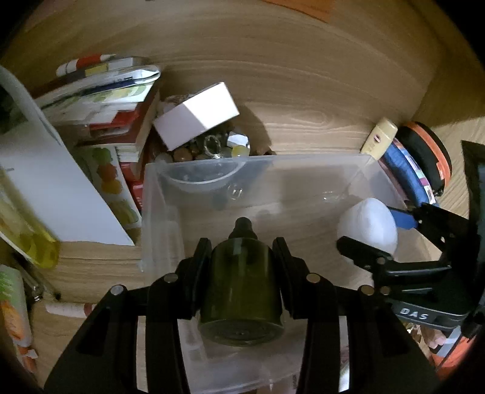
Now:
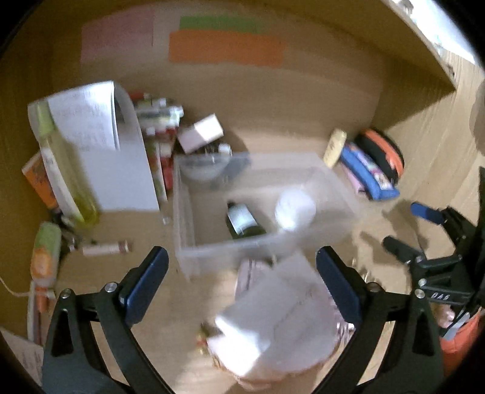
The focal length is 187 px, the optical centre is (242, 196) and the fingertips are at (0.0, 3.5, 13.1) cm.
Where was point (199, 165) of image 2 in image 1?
[194, 174]
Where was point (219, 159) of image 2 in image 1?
[228, 163]
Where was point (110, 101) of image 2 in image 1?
out of view
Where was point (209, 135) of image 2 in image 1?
[210, 118]
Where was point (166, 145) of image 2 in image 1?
[127, 143]
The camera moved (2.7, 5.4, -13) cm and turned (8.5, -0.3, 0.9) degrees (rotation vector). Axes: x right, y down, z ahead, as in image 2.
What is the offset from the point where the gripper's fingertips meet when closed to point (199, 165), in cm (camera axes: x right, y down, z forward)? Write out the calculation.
Match in image 1: (194, 174)
Lens distortion: small
With the camera's turn undone = (194, 174) rotated by (-8.5, 0.3, -0.9) degrees = (195, 203)
Parallax in y = 203 - 165 = 38 px
Pixels from centre = 203 - 196 = 7 px
Depth = (focal length × move down - pixels from centre × move ahead) / parallax = (187 × 5.4 - 7 × (-13)) / 38 = (1009.8 - (-91)) / 38 = 1100.8 / 38 = 29.0 cm
Right of the camera ≈ -6.9 cm
Down from the camera ≈ -4.9 cm
Offset = (right, down, depth) - fingertips = (-6.9, -4.9, 29.0) - (0.0, 3.5, 13.1) = (-6.9, -8.4, 15.9) cm
Between the fingers? no
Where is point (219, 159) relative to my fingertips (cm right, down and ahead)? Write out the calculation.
Match in image 1: (228, 163)
Lens distortion: small
With the camera's turn undone = (228, 163) rotated by (-8.5, 0.3, -0.9) degrees = (229, 191)
Parallax in y = 191 - 159 = 32 px
Pixels from centre = 191 - 196 = -5 px
Depth = (focal length × move down - pixels from centre × move ahead) / parallax = (187 × 5.4 - (-5) × (-13)) / 32 = (1009.8 - 65) / 32 = 944.8 / 32 = 29.5 cm
Right of the camera = (x - centre x) × depth / focal length = (219 - 242) × 29.5 / 187 = -3.6 cm
Down from the camera = (y - centre y) × depth / focal length = (159 - 196) × 29.5 / 187 = -5.8 cm
Offset = (right, down, depth) - fingertips = (-3.6, -5.8, 29.5) - (0.0, 3.5, 13.1) = (-3.6, -9.3, 16.4) cm
Between the fingers? no
